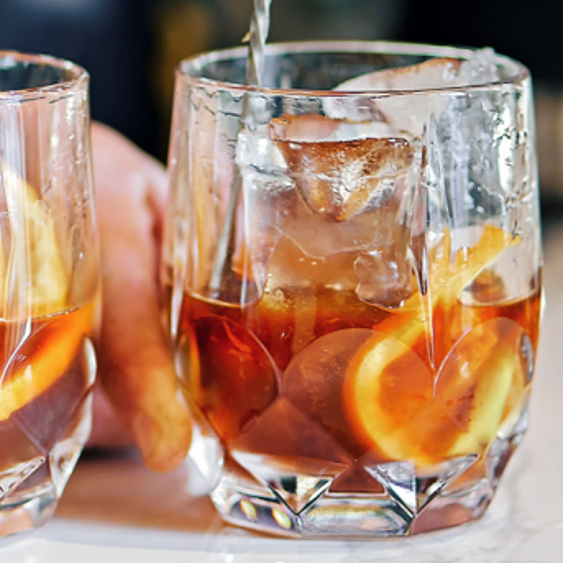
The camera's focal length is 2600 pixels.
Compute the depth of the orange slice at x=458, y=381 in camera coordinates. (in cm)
I'd say 52.5 cm.

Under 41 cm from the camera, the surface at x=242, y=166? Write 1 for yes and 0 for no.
0

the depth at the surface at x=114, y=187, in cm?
60.4 cm from the camera.

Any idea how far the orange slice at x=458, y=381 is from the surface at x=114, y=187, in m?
It's about 0.107 m.

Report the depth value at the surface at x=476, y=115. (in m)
0.529 m.

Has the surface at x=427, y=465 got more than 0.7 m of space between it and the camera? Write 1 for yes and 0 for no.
0

